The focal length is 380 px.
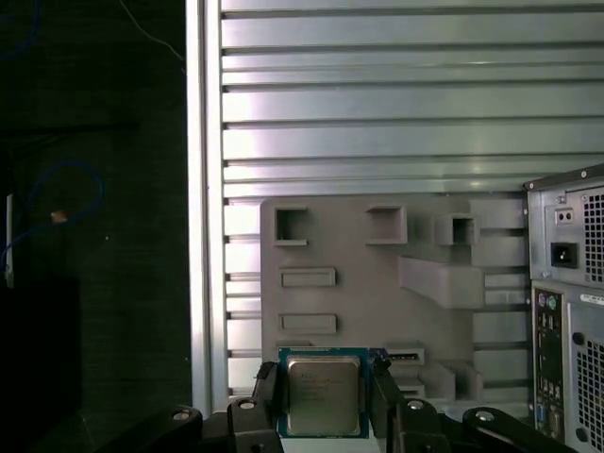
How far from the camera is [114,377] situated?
1232 mm

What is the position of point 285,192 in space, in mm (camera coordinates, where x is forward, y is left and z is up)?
(395, 16, 42)

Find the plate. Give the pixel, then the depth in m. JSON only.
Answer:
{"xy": [358, 301], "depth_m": 0.385}

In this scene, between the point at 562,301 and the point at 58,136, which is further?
the point at 58,136

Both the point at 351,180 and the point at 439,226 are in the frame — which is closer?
the point at 439,226

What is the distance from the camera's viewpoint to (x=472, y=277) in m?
0.246

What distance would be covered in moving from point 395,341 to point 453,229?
12.8 cm

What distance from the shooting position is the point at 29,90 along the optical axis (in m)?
1.255

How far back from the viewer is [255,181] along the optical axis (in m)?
0.398

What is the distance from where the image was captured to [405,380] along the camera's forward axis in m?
0.374

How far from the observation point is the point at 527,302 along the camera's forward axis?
0.388 m

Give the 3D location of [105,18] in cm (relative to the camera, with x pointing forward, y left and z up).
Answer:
(125.7, 66.5, 72.5)

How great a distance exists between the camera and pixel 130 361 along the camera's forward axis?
1.232 meters

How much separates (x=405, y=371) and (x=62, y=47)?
4.872 ft

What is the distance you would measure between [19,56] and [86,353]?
1.034 m

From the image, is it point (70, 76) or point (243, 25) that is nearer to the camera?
point (243, 25)

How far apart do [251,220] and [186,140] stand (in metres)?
0.958

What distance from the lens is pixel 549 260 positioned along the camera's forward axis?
0.373 m
